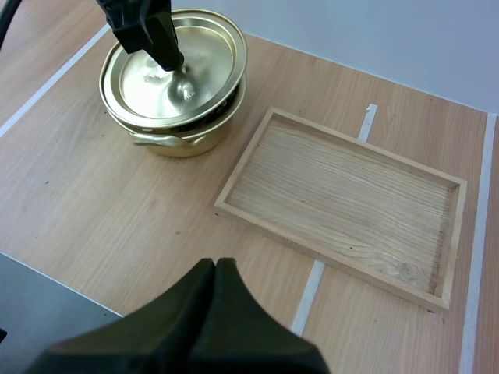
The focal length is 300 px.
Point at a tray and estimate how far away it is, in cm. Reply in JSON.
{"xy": [343, 195], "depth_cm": 36.4}
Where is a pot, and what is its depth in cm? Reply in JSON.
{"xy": [179, 139], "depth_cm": 31.4}
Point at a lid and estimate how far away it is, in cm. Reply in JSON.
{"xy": [199, 59], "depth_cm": 34.6}
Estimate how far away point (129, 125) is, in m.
0.327
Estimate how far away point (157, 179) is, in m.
0.376
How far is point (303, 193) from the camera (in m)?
0.363
